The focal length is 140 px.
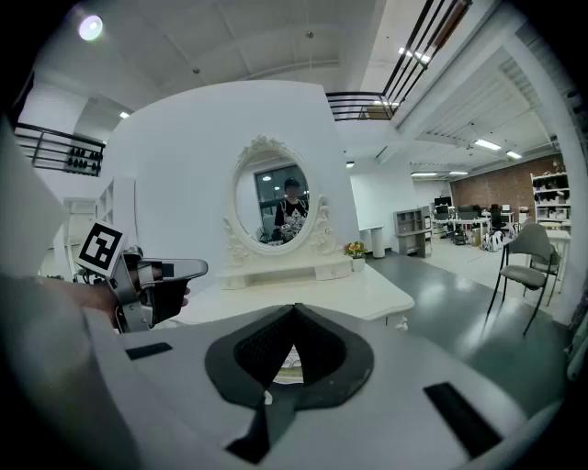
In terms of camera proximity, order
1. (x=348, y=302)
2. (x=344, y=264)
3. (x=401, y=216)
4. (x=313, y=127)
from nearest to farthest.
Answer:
(x=348, y=302) < (x=344, y=264) < (x=313, y=127) < (x=401, y=216)

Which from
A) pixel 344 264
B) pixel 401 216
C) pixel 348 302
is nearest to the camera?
pixel 348 302

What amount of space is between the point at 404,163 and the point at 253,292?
4.854 meters

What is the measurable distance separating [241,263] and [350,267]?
23.89 inches

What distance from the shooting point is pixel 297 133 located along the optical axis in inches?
28.09

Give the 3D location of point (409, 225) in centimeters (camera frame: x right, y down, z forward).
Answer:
(321.3, -26.2, 325.7)

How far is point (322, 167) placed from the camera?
72.6cm

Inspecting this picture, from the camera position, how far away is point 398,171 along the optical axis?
3215 millimetres

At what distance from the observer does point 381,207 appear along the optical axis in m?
3.321

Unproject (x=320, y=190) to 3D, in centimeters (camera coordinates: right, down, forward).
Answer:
(13.8, -24.4, 73.7)

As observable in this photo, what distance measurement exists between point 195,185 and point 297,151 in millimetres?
694

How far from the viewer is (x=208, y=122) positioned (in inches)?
29.15

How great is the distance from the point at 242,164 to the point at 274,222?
1.310 ft

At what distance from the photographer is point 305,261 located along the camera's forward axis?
0.707 metres

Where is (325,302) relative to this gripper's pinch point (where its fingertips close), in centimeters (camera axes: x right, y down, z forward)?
(11.3, 18.3, 34.1)

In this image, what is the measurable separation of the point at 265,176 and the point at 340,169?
0.440 metres

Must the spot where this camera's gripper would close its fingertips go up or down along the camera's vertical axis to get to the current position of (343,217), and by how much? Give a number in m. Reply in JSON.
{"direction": "up", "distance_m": 0.151}

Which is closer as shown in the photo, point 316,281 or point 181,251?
point 316,281

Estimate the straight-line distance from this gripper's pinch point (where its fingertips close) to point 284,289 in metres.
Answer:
0.547

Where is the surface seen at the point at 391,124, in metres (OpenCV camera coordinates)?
(1.924, -2.199, 1.985)

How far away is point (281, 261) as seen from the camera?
76.1 cm

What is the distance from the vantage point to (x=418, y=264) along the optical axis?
93.25 inches

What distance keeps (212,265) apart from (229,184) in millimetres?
518

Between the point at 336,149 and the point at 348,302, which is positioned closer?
the point at 348,302

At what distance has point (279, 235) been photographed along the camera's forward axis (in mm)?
786

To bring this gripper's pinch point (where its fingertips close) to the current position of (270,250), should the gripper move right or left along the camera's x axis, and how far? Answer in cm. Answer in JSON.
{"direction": "left", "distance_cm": 12.8}
